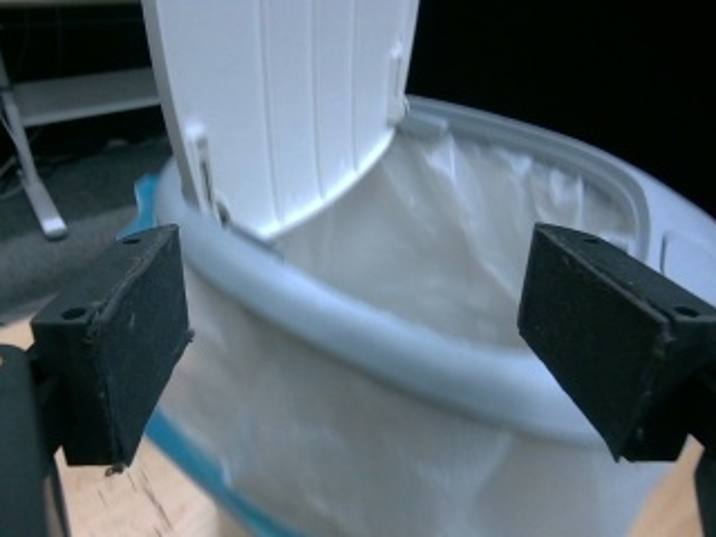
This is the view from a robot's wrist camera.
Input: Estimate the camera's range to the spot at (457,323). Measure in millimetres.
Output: about 313 mm
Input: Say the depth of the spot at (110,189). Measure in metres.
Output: about 1.877 m
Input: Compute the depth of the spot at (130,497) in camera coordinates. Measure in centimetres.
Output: about 31.7 cm
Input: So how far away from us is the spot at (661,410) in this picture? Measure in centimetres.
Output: about 7.7 cm
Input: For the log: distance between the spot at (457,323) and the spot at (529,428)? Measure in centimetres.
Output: about 19.5 cm
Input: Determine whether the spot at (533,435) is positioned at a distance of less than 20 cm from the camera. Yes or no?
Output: yes
